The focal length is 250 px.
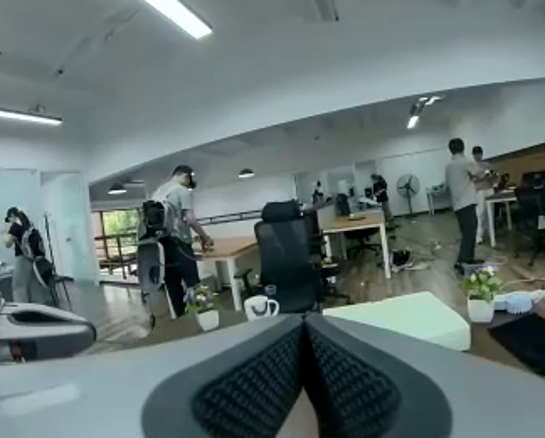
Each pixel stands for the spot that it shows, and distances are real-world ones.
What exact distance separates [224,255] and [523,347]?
7.487 ft

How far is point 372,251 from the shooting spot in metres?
4.109

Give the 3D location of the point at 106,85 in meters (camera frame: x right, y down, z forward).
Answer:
(-3.054, -2.298, 3.879)

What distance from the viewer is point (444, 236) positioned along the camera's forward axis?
12.618 feet

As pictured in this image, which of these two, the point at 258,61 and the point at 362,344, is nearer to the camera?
the point at 362,344

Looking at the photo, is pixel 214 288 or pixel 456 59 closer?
pixel 456 59

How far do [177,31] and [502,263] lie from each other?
506.8 centimetres

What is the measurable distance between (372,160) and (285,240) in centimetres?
344.4

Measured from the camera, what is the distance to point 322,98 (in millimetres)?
2801

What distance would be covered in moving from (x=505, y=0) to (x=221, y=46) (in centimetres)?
395.0

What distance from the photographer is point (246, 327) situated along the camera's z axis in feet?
0.332

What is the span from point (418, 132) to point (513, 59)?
250.3cm

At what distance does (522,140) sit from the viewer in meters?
2.669

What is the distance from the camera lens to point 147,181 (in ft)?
16.747

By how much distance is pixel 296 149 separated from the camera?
502.7 centimetres

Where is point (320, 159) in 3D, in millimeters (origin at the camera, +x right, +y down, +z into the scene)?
(948, -1195, 4921)

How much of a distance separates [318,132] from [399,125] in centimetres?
163.8

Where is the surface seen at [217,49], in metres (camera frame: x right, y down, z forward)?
(-0.857, -2.417, 3.230)

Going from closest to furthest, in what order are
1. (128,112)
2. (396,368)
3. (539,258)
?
1. (396,368)
2. (539,258)
3. (128,112)

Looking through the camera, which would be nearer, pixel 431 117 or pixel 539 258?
pixel 539 258

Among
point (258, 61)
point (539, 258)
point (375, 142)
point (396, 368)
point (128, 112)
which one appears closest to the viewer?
point (396, 368)

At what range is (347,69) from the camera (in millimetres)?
2629

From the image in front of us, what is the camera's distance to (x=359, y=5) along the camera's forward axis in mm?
2419
